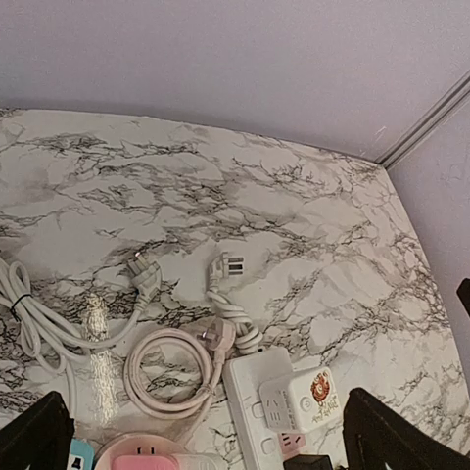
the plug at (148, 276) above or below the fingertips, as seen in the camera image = above
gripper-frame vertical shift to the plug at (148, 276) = down by 8.9 centimetres
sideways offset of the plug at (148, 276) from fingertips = left by 5.9 centimetres
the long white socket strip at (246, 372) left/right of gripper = right
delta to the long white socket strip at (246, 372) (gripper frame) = right by 4.4 centimetres, down by 17.6 centimetres, forward by 18.0 centimetres
